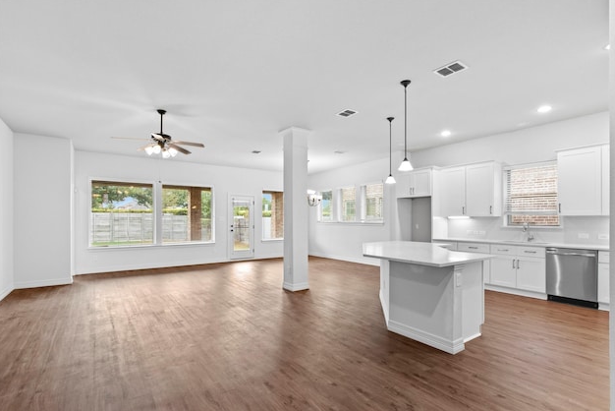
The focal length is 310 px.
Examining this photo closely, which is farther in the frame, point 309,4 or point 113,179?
point 113,179

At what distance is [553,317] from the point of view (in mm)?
4254

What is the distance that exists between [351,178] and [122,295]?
6.73 meters

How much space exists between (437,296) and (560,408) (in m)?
1.23

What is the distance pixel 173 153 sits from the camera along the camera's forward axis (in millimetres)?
5099

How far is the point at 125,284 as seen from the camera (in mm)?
6468

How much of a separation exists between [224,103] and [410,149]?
488cm

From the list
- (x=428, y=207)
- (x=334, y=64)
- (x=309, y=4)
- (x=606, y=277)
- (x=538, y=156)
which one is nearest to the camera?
(x=309, y=4)

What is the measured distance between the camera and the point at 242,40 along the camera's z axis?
2967mm

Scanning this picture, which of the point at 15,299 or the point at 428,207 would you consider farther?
the point at 428,207

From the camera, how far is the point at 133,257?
8290 millimetres

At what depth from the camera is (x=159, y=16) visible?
259cm

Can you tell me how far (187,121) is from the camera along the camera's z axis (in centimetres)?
543

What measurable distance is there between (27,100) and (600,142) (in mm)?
8683

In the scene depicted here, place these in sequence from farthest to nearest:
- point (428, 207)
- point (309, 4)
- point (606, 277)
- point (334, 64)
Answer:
point (428, 207), point (606, 277), point (334, 64), point (309, 4)

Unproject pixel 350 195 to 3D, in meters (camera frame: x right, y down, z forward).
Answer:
(1.36, -0.33, 9.85)

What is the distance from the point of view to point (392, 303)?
3716mm

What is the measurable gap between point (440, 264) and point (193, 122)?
4644 mm

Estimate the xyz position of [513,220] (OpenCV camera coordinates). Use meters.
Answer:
(4.05, 0.30, 6.06)

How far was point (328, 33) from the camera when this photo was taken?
9.33ft

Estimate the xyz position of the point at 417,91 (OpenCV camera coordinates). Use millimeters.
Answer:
(1469, -1521, 4141)

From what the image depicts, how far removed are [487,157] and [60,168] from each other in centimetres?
882
